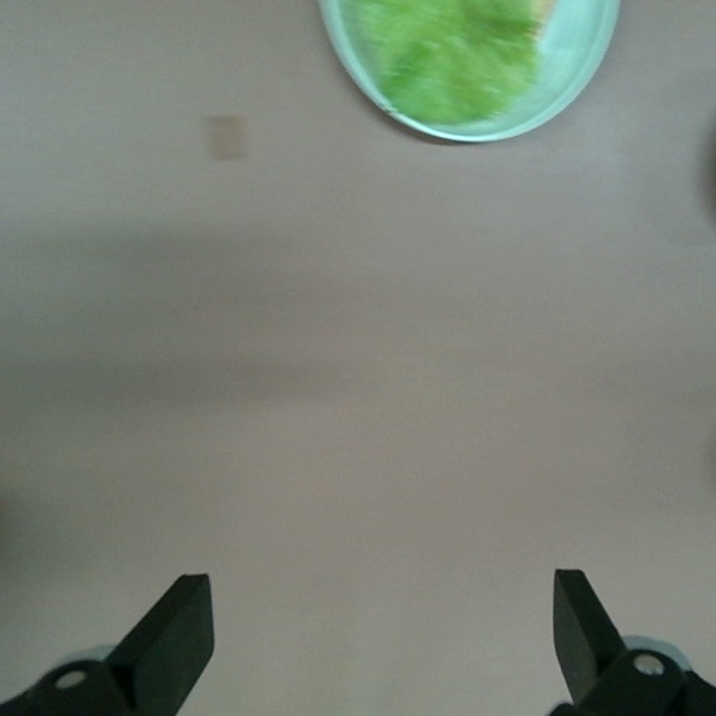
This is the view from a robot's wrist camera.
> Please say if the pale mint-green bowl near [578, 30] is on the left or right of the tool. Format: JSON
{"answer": "right"}
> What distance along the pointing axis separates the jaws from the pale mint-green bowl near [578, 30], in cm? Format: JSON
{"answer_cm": 26.9}
